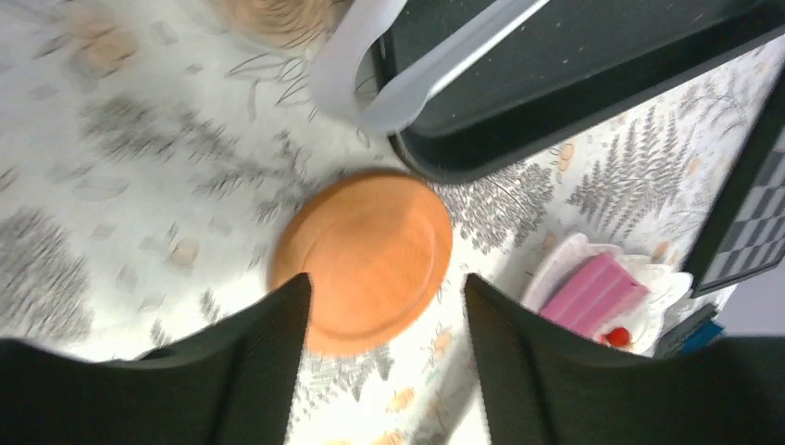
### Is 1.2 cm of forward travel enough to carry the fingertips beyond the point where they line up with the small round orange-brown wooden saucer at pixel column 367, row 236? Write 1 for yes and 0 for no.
0

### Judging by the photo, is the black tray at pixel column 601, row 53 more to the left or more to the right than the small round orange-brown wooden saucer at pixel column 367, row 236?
right

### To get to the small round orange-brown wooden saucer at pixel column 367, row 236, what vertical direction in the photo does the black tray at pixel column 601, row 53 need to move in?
down

